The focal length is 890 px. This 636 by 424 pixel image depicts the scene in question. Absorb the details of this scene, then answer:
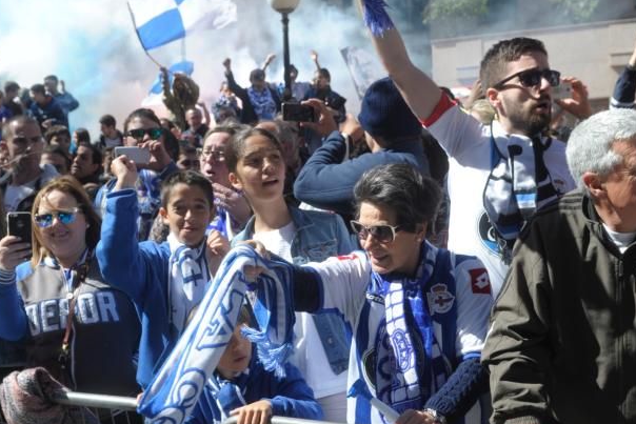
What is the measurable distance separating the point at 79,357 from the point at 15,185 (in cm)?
334

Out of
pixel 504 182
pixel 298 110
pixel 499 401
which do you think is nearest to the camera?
pixel 499 401

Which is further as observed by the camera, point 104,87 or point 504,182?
point 104,87

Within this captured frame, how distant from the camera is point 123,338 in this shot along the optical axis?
3719 mm

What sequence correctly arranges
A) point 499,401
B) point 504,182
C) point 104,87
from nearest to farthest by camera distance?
point 499,401 < point 504,182 < point 104,87

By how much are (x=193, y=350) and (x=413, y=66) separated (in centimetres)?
149

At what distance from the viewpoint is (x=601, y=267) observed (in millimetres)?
2541

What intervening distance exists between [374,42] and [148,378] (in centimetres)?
159

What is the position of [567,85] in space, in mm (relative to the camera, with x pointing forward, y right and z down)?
(3827, 1063, -539)

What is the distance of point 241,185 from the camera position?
3.71m

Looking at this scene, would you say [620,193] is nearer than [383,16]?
Yes

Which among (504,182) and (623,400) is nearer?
(623,400)

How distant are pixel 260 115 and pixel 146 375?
8.24 metres

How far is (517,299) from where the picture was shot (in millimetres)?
2590

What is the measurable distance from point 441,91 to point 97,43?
2453cm

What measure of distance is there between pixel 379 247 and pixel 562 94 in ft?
4.23

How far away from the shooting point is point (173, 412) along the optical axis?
2457 millimetres

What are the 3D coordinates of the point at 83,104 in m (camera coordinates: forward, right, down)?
(26.55, -6.99, -3.20)

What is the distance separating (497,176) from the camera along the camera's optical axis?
11.0 ft

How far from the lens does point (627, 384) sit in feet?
8.29

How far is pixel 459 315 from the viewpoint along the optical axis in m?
2.89

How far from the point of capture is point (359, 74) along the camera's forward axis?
771 cm

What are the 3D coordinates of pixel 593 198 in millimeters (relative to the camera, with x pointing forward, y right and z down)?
(2580, 794, -39)
